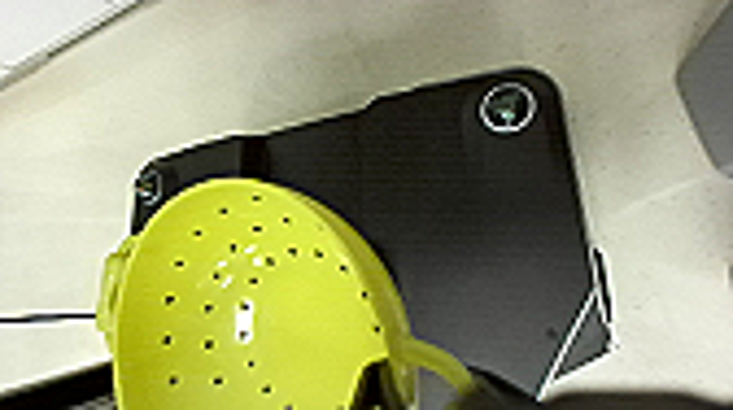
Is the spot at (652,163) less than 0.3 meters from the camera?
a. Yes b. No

b

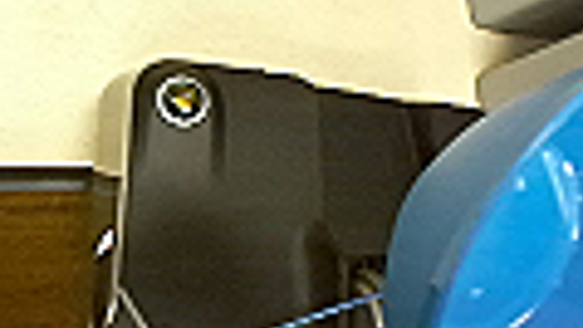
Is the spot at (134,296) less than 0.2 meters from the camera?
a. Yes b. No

b

